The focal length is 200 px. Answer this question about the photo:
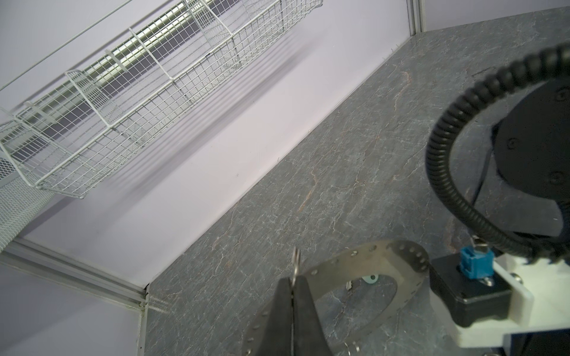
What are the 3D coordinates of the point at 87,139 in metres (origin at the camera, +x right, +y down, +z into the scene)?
(-0.400, -0.067, 0.397)

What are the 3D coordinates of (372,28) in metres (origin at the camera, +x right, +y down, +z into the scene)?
(0.272, -0.444, 0.646)

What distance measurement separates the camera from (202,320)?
0.38 m

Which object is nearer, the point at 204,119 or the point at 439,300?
the point at 439,300

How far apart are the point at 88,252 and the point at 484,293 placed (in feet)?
2.26

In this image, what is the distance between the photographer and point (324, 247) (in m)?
0.35

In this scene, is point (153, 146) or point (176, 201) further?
point (176, 201)

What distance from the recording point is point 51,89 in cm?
34.1

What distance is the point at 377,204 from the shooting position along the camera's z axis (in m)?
0.35

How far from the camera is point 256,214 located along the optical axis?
1.621 ft

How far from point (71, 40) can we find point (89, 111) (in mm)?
109

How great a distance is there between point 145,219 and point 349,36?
0.76 m

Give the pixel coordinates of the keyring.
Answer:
(385,252)

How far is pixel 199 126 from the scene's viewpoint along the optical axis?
50.1 cm

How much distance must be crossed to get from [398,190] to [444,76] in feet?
1.08

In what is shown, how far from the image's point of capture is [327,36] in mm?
584

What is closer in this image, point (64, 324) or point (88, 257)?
point (64, 324)

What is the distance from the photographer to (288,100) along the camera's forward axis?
58.7cm
